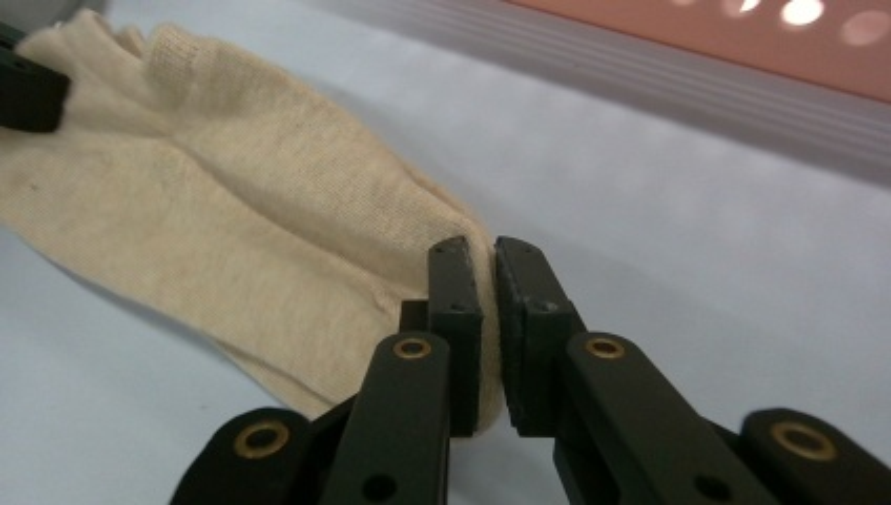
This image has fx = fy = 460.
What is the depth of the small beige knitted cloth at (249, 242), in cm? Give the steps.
Real span ≈ 6.6 cm
Edges: (198, 327), (333, 106)
Apparent span = √((333 - 198)² + (327 - 106)²) = 259 px
Depth = focal length × real span / apparent span = 460 × 6.6 / 259 = 11.7 cm
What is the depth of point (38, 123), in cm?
14.8
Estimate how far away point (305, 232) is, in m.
0.115
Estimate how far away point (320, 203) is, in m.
0.105
